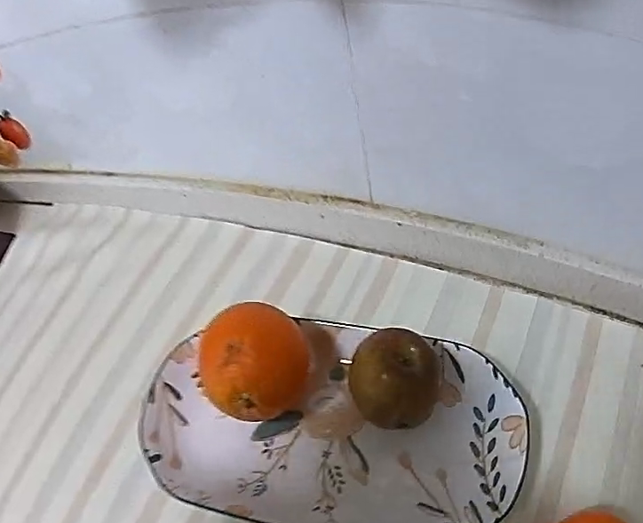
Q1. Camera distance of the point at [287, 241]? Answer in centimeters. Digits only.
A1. 51.0

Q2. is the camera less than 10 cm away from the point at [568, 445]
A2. No

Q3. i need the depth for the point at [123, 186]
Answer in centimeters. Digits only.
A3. 56.6

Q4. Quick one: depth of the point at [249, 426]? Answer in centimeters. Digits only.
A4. 38.0

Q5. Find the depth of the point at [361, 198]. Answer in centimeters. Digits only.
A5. 46.3

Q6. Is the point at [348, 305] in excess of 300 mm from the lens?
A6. Yes

